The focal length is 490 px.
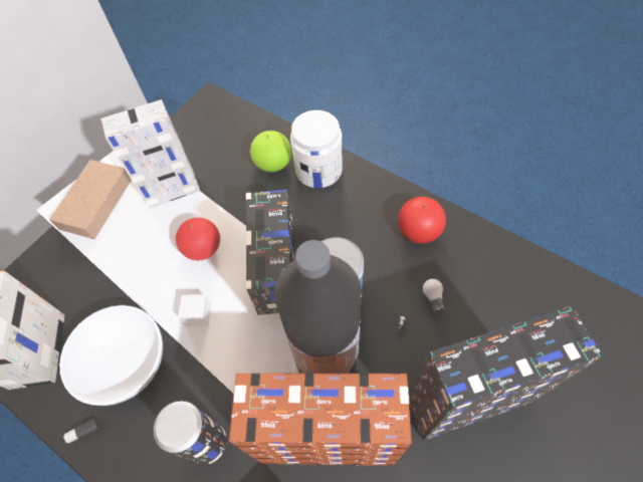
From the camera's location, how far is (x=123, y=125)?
2.291ft

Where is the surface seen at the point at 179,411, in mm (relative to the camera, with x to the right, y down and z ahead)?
(-157, 188, 542)

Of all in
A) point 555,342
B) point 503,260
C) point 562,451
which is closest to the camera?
point 555,342

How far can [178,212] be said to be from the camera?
83.5cm

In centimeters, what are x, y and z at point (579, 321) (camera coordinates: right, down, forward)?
(25.7, 8.1, 49.2)

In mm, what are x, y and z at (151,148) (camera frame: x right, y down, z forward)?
(-254, -138, 733)

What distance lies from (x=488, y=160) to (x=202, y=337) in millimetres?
1258

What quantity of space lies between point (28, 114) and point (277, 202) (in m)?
0.66

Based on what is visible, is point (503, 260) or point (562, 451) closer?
point (562, 451)

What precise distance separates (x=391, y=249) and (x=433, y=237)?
0.07 metres

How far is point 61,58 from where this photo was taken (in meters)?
1.02

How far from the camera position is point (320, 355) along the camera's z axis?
21.22 inches

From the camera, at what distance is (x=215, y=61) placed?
1961 mm

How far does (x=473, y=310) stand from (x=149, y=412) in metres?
0.48

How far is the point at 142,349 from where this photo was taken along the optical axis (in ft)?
2.34

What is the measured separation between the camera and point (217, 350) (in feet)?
2.33

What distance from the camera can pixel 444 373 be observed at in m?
0.47

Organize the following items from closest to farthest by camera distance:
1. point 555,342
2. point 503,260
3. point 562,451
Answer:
point 555,342
point 562,451
point 503,260

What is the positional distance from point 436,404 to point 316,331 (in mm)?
156

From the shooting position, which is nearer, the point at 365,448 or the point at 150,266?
the point at 365,448

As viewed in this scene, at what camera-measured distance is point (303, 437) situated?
0.46 metres

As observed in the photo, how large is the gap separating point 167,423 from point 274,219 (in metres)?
0.30

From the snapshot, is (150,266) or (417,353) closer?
(417,353)
